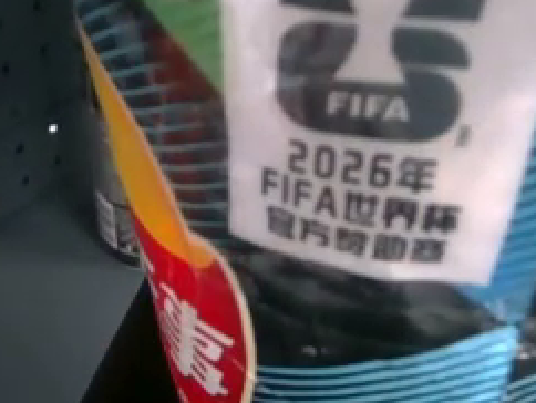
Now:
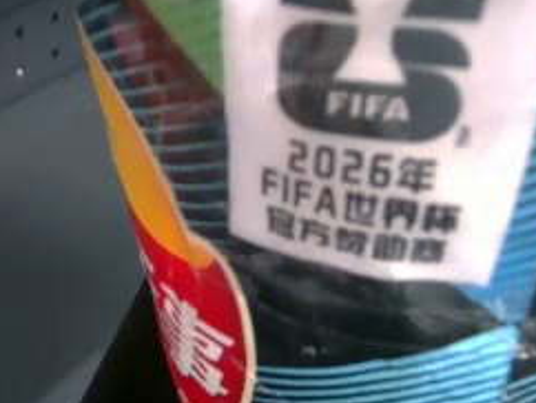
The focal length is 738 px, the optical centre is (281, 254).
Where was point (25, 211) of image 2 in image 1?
[68, 294]
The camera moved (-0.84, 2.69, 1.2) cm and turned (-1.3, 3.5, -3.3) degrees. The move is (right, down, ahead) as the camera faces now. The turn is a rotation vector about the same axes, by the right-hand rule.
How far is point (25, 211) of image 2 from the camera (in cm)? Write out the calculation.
Same point in image 1: (68, 294)
Lens distortion: small
Corrected for the turn = (68, 294) rotated by (1.3, -3.5, 3.3) degrees = (17, 264)
Disparity in y = 264 - 211 = 53 px
Pixels from centre = 264 - 254 = 10 px
Depth = (focal length · move down - pixels from centre · move ahead) / disparity = (738 · 2.69 - 10 · 1.2) / 53 = (1985.22 - 12) / 53 = 1973.22 / 53 = 37.2 cm
